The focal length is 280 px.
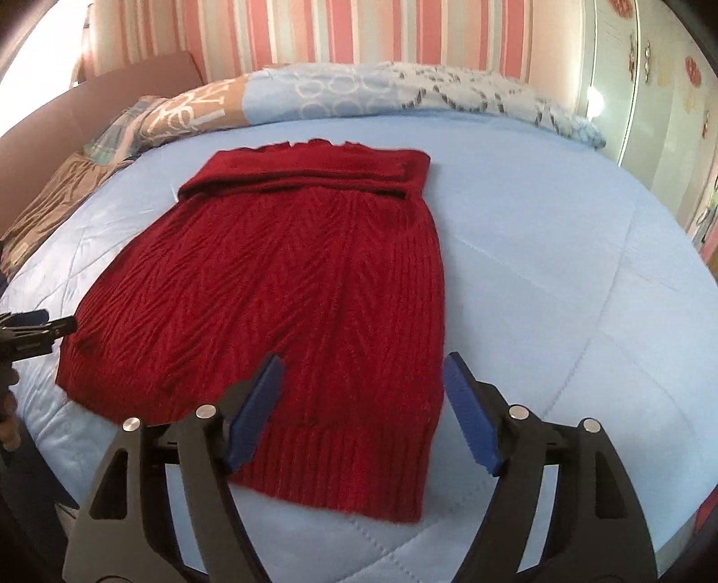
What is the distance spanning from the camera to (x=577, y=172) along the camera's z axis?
0.447m

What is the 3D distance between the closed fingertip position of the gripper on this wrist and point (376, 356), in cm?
5.3

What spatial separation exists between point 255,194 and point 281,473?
1.145 ft

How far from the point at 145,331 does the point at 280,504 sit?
0.609 ft

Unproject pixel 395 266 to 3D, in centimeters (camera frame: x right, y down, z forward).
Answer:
(3.2, -1.8, 24.1)

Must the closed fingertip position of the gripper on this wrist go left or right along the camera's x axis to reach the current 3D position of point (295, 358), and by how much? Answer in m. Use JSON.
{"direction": "left", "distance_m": 0.044}

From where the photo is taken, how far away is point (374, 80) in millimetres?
658

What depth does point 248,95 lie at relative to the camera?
27.26 inches

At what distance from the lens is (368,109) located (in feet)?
2.264

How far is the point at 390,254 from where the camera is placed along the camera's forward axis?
25.2cm

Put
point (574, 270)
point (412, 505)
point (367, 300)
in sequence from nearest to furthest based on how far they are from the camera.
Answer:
point (412, 505) → point (367, 300) → point (574, 270)

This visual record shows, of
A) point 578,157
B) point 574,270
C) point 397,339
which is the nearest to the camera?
point 397,339

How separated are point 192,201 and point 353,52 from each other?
61.87 inches

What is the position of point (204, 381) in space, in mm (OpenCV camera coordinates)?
(-107, 66, 163)

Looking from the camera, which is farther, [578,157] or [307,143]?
[578,157]

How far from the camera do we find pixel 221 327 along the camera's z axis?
19.8cm

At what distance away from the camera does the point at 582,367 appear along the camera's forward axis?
16.6 centimetres

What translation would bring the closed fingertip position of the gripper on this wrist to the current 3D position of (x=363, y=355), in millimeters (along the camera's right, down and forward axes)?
(2, 9, 52)

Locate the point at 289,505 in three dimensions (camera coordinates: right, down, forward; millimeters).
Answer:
(-42, 134, 126)

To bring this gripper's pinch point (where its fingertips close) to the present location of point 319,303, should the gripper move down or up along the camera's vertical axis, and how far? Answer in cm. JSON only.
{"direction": "up", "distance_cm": 2.3}

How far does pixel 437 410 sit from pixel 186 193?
458 millimetres

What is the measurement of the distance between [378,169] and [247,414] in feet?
1.204

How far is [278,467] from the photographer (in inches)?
5.21

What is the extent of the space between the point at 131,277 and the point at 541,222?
0.522m

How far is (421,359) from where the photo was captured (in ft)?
0.576

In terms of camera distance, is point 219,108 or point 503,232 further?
point 219,108

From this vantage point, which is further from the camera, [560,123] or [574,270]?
[560,123]
